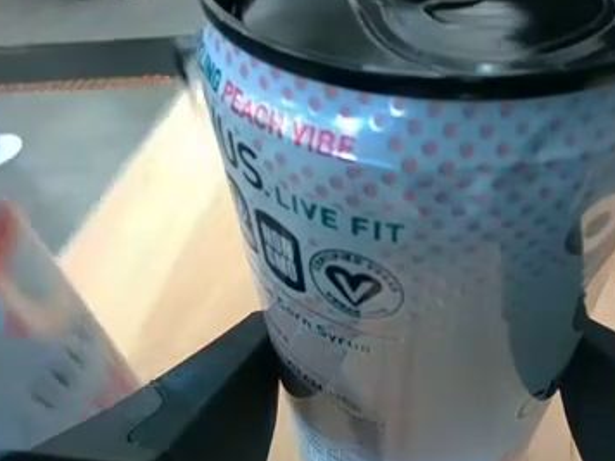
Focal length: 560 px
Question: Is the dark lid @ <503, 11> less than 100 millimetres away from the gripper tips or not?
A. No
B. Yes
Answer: B.

